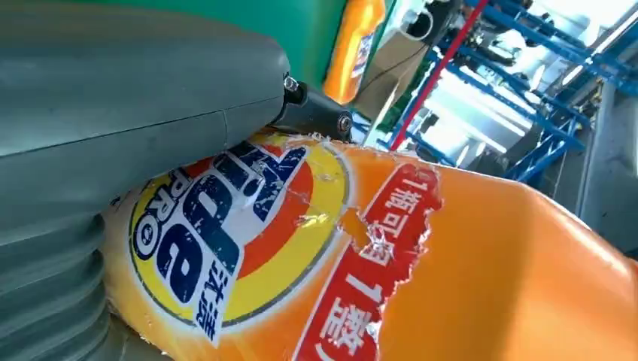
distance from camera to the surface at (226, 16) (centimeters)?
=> 35.2 centimetres
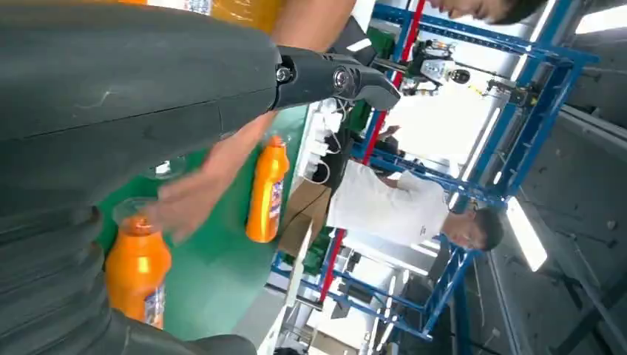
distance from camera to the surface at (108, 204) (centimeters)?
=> 36.5 centimetres
